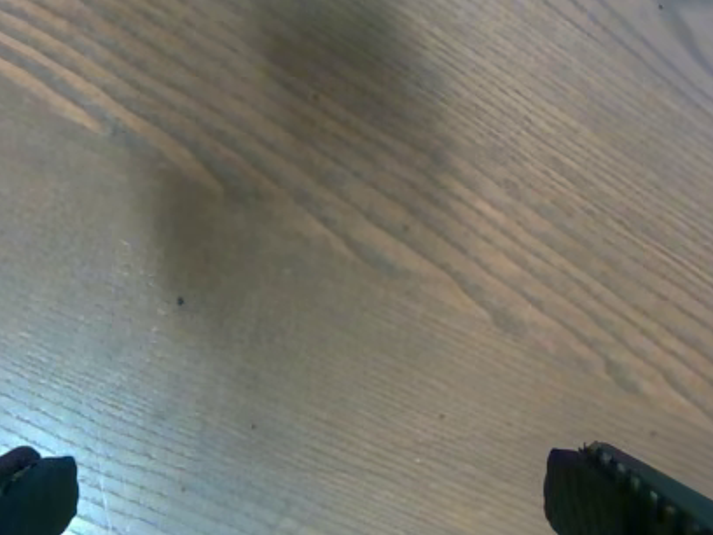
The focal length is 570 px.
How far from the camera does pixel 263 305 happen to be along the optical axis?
274 millimetres

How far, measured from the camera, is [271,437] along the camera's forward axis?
271mm

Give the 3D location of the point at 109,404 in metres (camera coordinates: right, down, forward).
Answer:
(-0.112, 0.062, 0.246)

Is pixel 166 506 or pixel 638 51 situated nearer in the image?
pixel 166 506

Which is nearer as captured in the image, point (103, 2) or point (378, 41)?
point (103, 2)

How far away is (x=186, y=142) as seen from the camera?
268 mm

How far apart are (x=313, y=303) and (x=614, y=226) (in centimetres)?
19.5

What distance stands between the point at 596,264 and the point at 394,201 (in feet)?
0.439

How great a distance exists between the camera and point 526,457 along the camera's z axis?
0.319 metres

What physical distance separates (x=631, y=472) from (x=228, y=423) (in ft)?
0.690

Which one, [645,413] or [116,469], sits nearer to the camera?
[116,469]

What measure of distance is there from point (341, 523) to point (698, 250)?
28.0cm

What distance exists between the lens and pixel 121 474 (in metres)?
0.245

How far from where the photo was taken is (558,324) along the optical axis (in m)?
0.334

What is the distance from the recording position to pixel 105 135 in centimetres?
25.5

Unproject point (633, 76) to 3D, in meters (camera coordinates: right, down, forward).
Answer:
(0.172, -0.120, 0.371)

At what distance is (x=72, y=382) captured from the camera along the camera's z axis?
0.241m

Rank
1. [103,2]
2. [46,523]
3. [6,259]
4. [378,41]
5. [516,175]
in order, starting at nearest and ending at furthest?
[46,523] → [6,259] → [103,2] → [378,41] → [516,175]

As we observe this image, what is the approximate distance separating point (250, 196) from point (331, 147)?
0.165 feet

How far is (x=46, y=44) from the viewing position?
9.82 inches

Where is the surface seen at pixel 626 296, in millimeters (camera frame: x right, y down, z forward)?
(161, 17, 353)

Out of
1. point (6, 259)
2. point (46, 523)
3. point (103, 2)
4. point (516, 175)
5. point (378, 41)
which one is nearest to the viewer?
point (46, 523)

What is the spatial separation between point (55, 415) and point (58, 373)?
0.060 feet
